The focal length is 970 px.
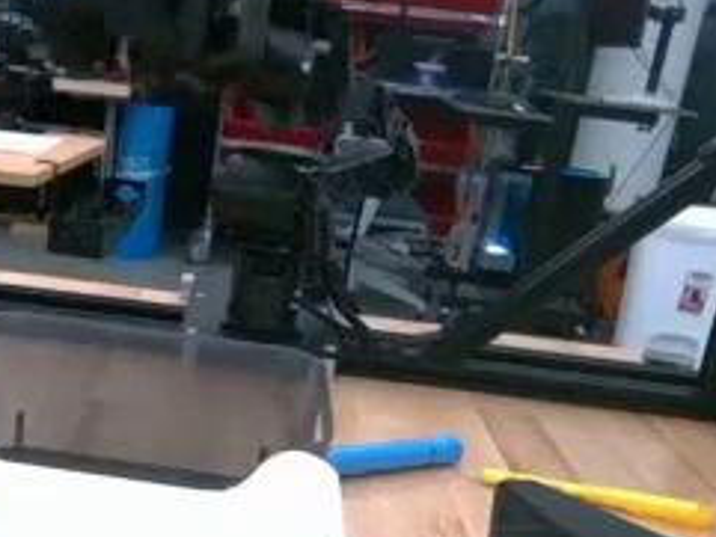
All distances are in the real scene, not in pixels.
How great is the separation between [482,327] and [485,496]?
21.3 centimetres

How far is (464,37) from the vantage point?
4.526 metres

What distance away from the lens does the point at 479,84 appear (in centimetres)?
456.3

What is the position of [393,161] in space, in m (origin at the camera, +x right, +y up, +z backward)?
(0.027, 0.096, -0.917)

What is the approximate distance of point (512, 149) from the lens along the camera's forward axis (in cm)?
432.5

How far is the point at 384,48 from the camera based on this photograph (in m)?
4.541

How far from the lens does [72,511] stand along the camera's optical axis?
0.375 meters

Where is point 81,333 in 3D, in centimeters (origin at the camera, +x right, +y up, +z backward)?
(-15.7, -3.6, -53.0)

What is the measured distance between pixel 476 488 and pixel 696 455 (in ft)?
0.675

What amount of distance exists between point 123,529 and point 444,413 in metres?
0.383

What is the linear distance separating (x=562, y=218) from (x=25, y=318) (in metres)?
3.869

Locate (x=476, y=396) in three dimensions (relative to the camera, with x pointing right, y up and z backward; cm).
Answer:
(8.8, -10.0, -77.2)

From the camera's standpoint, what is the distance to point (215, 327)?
75.3 centimetres

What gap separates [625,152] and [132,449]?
3.969 metres

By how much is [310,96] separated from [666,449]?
14.05 inches

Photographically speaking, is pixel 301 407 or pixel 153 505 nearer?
pixel 153 505

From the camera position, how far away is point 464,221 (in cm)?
437.8

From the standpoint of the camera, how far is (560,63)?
4438 millimetres

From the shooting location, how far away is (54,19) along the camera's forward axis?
609 millimetres
